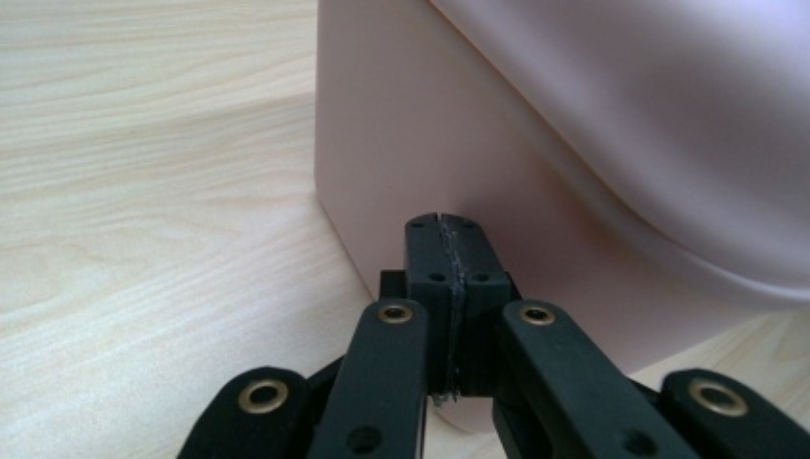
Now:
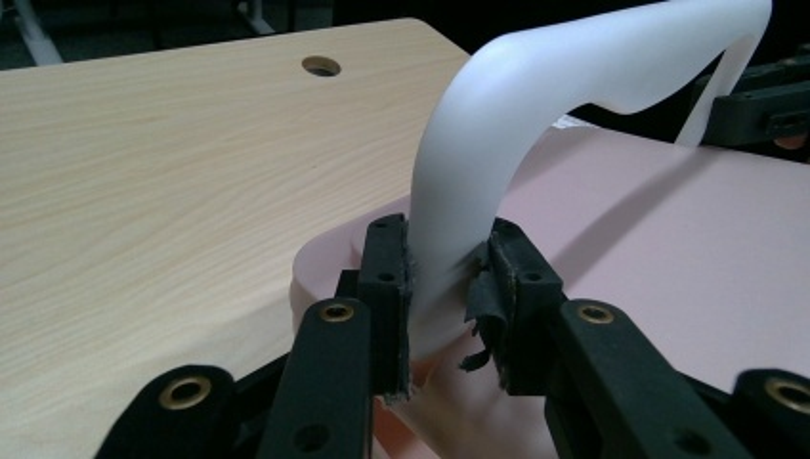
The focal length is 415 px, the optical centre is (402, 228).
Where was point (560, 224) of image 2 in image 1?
out of view
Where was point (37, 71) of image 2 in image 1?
out of view
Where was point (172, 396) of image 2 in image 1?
on the gripper
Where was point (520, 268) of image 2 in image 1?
on the gripper
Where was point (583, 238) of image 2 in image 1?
out of view
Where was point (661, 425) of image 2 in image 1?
on the gripper
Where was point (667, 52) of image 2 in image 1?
out of view
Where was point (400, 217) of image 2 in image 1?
on the gripper
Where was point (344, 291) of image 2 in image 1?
on the gripper
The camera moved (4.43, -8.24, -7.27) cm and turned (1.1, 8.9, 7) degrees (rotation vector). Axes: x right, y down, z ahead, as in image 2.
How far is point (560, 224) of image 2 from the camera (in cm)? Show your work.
In image 1: out of view, so can't triangulate
Estimated depth ≈ 16.3 cm
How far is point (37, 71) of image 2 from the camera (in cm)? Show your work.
In image 1: out of view, so can't triangulate
Estimated depth ≈ 39.7 cm
